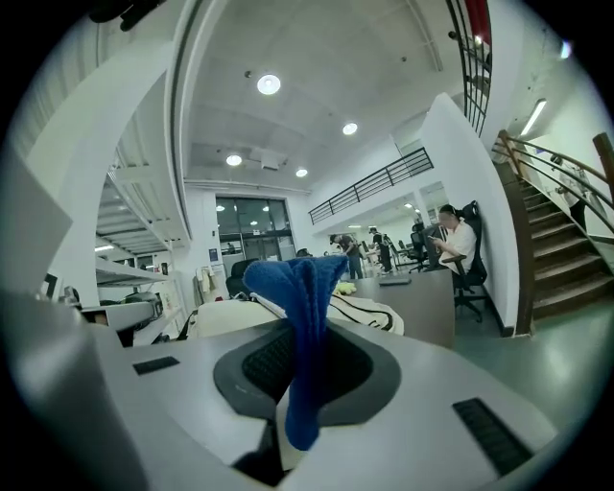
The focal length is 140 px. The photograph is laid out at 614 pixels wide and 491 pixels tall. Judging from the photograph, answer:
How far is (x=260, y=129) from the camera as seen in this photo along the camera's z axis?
418.4 centimetres

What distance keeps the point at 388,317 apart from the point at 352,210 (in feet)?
19.813

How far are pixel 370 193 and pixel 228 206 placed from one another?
5.904 meters

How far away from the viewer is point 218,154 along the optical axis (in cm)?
450.0

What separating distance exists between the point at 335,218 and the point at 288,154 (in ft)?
11.682

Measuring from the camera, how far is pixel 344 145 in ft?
18.206

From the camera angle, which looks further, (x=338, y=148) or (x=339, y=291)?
(x=338, y=148)

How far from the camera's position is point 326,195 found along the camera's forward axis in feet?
22.768

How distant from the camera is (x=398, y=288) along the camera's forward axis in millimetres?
641

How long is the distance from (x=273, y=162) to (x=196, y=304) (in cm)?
586.2

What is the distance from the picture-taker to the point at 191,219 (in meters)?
4.354

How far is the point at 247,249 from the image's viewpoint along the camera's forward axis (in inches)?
227.70

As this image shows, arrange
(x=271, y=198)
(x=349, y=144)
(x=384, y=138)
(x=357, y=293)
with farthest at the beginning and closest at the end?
(x=271, y=198)
(x=349, y=144)
(x=384, y=138)
(x=357, y=293)

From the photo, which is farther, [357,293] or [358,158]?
[358,158]

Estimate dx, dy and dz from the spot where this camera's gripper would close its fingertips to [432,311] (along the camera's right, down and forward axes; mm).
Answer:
(370, 143, 229)

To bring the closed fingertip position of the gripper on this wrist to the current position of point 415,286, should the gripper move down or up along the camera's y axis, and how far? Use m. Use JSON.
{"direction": "down", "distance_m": 0.140}

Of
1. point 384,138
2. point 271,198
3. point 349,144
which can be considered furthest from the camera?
point 271,198

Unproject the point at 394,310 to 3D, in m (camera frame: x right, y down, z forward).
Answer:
(0.289, 0.223, 0.435)

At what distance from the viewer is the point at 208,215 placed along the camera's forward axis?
4787mm

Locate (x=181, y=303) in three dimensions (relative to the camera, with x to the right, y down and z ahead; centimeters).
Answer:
(-410.2, 183.6, 350.4)

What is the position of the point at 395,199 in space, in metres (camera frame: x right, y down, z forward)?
(3.045, -1.651, 4.637)

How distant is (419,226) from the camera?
321.4 cm

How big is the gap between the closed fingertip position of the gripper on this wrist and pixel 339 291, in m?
0.724

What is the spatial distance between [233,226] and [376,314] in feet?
20.811

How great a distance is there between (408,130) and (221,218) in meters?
8.088

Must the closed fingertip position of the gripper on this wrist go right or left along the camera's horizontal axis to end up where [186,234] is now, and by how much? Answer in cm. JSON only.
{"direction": "left", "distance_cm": 338.3}

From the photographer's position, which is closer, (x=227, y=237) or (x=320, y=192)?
(x=227, y=237)
